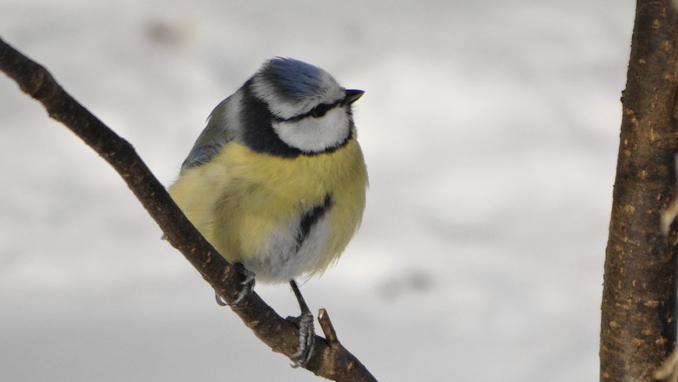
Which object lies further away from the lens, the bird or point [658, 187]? bird
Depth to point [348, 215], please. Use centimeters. 41.1
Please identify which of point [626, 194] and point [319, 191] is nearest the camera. point [626, 194]
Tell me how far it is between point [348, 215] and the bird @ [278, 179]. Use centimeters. 2.6
